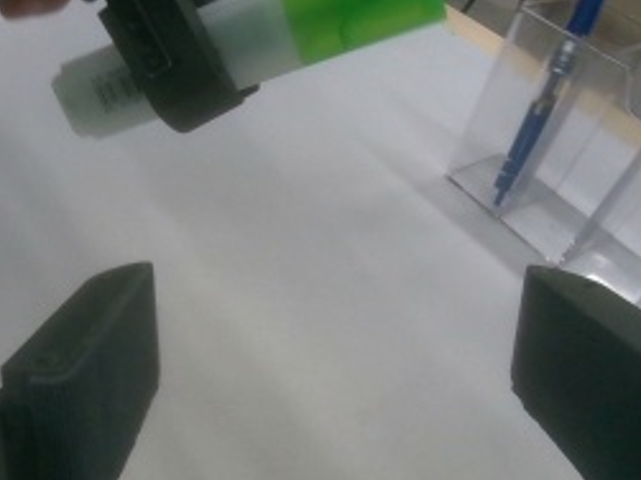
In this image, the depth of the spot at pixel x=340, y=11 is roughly 14.6 centimetres.
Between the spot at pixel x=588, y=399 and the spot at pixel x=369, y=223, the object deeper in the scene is the spot at pixel x=369, y=223.
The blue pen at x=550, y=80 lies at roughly 26.6 centimetres from the camera.
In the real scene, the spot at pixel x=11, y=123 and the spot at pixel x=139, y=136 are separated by 6.6 centimetres, point to point.
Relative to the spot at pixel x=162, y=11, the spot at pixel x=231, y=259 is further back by 10.8 centimetres.
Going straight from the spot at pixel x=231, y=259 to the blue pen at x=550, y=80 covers 16.9 centimetres.
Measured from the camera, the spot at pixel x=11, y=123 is 28.4 centimetres away.
